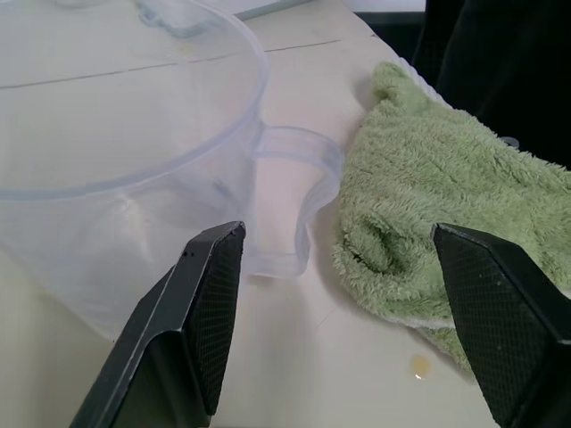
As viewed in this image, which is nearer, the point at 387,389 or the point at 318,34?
the point at 387,389

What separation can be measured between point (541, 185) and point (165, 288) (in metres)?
0.18

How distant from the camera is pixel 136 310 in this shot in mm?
61

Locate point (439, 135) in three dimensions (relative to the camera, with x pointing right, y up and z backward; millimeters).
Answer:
(81, 40, -183)

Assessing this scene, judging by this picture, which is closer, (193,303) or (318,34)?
(193,303)

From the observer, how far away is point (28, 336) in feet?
0.45

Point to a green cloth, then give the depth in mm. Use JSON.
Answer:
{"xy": [437, 183], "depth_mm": 173}

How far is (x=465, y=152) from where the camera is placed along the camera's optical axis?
0.17 metres

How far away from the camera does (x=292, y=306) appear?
0.16 metres

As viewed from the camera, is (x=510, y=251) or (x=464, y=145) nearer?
(x=510, y=251)

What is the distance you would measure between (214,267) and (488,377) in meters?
0.06

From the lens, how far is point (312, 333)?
0.15 metres

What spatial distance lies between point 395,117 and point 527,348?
0.17 m

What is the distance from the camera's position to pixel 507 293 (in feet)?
0.22

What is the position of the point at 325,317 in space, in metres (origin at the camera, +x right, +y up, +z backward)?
(0.019, -0.048, -0.159)

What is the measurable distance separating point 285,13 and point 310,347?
0.33m

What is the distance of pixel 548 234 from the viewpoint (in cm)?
17.0

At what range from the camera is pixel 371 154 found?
0.620 feet
